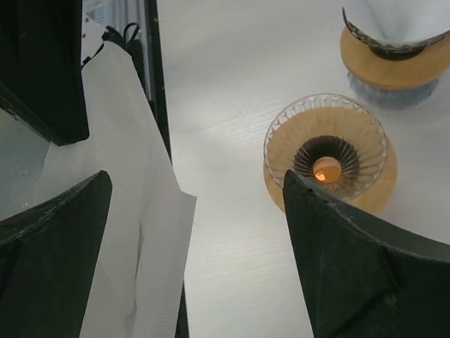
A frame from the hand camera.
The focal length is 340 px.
Taken left-right from the claw, the white filter at column 408, row 3 is located 21.5cm right.
The white filter at column 408, row 3 lies ahead of the gripper tips, along the gripper axis, by 24.5cm.
